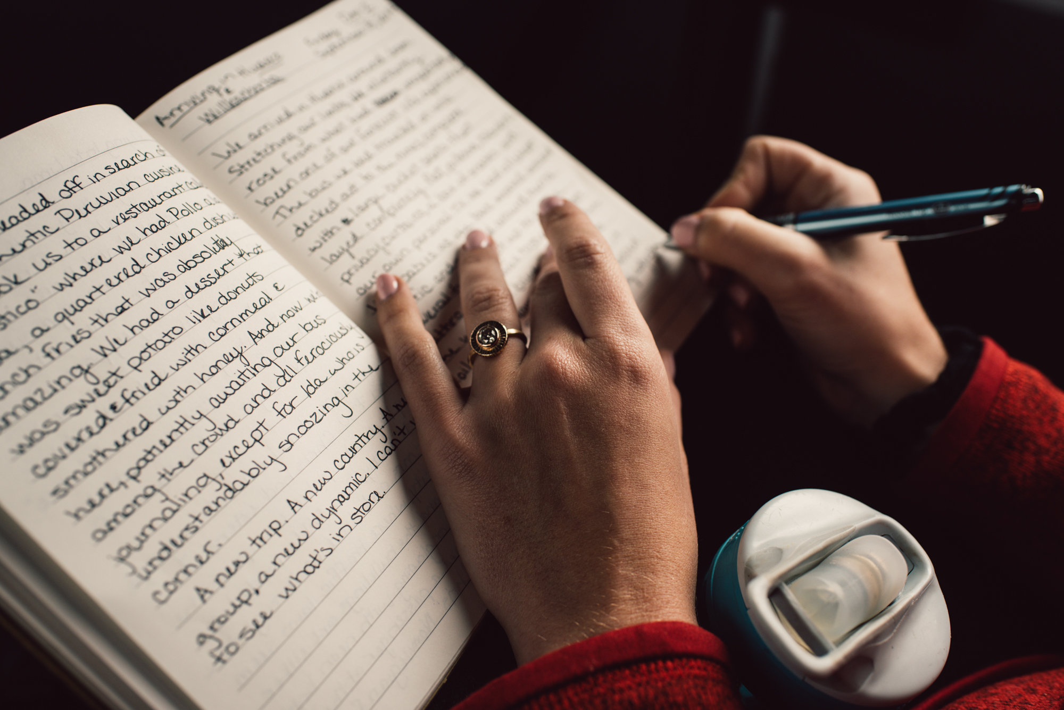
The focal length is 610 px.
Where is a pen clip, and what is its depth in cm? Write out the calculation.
Location: (949, 234)
Endpoints: (884, 238), (1003, 220)
Apparent size = √((1003 - 884)² + (238 - 220)²) = 120 px
Actual size ≈ 3.9 cm
Depth = focal length × actual size / apparent size = 610 × 3.9 / 120 = 19.8 cm
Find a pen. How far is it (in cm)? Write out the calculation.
Location: (917, 215)
Endpoints: (768, 221), (1040, 202)
Apparent size = √((1040 - 768)² + (221 - 202)²) = 273 px
Actual size ≈ 8.8 cm
Depth = focal length × actual size / apparent size = 610 × 8.8 / 273 = 19.7 cm
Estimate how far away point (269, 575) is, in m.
0.136
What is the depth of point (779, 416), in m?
0.207
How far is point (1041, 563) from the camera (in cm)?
17.5
